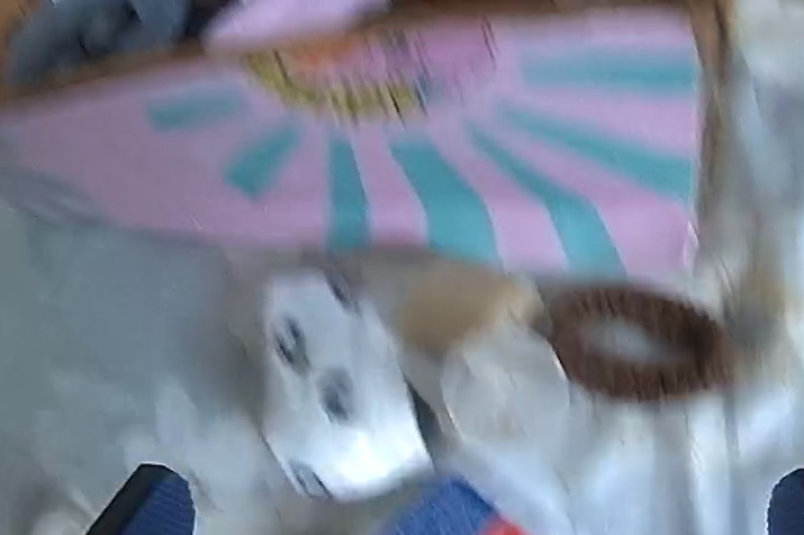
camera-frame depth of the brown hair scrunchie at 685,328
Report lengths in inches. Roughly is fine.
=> 8 inches
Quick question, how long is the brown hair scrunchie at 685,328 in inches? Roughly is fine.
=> 2 inches
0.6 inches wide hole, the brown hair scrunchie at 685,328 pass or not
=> No
